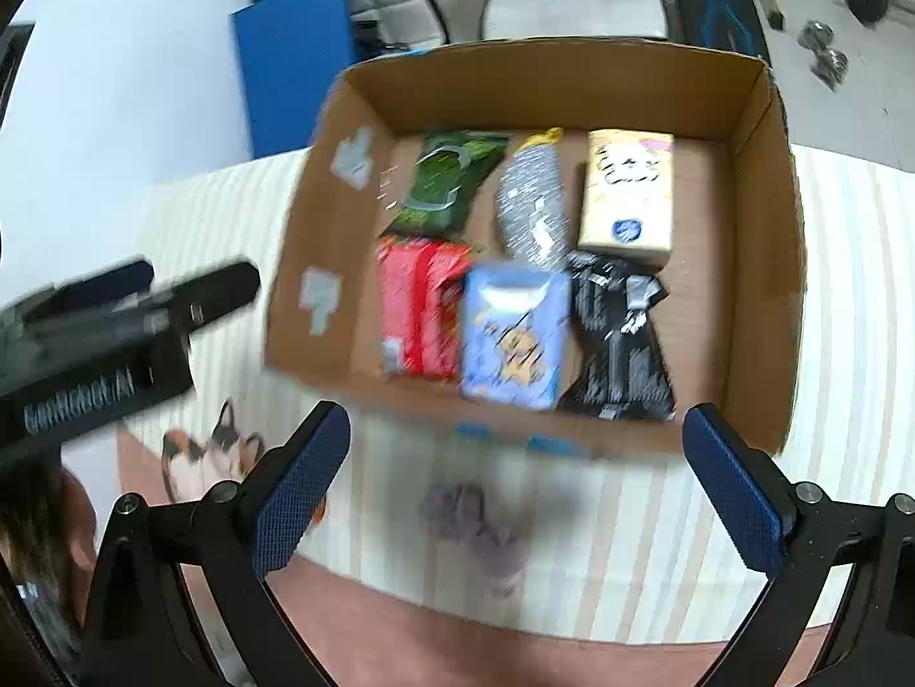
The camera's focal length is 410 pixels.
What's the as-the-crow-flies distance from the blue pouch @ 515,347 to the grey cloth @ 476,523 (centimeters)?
14.0 centimeters.
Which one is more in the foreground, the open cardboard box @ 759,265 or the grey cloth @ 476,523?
The open cardboard box.
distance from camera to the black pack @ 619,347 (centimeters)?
25.8 centimeters.
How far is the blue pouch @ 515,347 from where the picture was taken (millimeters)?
262 millimeters.
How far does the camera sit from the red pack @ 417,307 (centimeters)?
28.7 centimeters.
